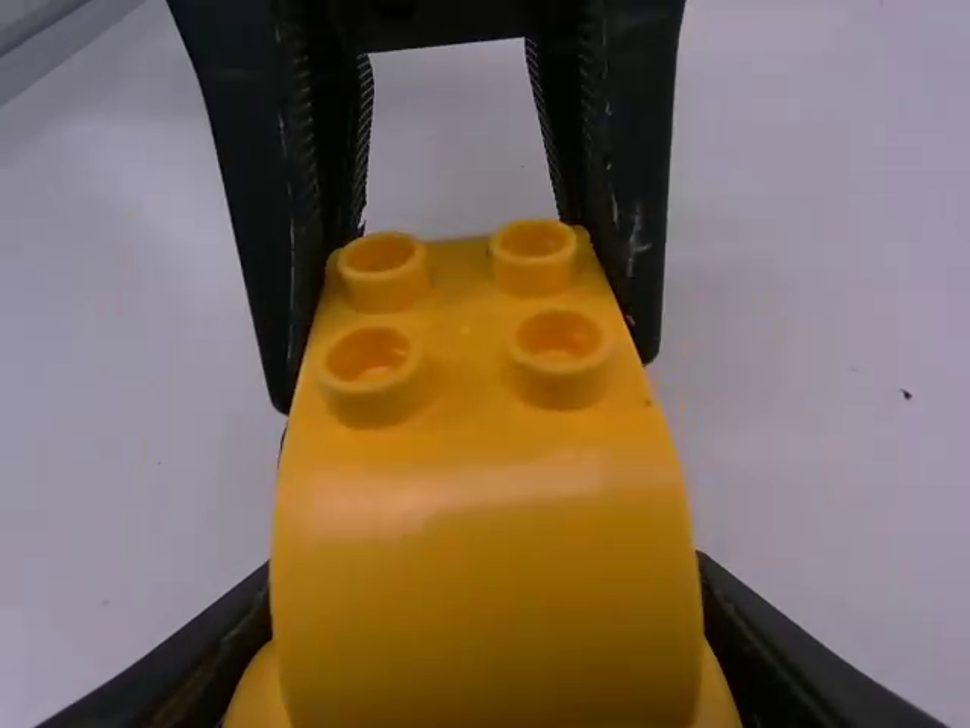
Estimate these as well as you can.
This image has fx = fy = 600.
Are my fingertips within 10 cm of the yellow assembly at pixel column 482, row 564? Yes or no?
yes
